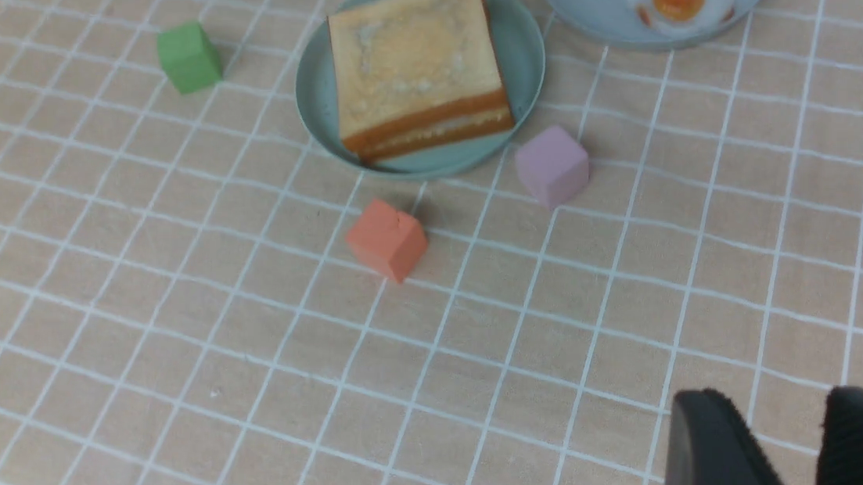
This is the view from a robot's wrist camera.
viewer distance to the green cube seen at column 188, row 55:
54 centimetres.
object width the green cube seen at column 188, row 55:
4 centimetres.
